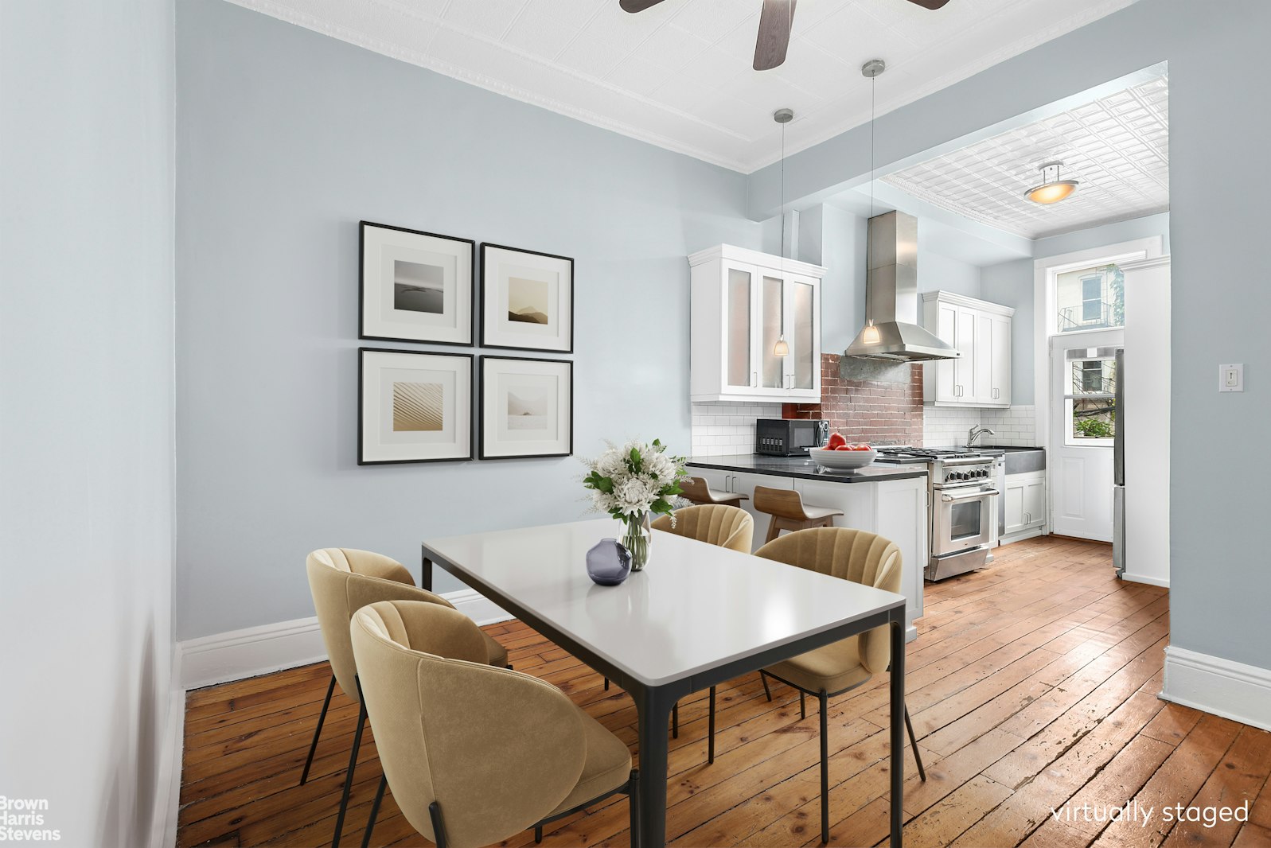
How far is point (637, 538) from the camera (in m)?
1.90
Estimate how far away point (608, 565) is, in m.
1.74
